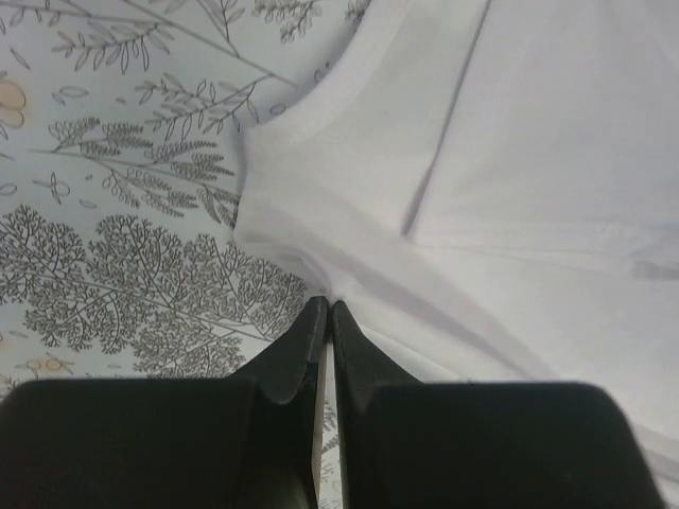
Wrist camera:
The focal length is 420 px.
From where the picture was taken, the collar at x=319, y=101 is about 165 millimetres away.
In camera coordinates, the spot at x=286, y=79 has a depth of 161 millimetres.
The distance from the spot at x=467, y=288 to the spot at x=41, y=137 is 201 millimetres.
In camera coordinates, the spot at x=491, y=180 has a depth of 191 millimetres.
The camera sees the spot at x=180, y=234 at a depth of 185 millimetres.
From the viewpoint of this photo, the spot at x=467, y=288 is 217 millimetres away.
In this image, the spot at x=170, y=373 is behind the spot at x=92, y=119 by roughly 66 millimetres.
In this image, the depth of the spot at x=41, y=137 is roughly 157 millimetres.
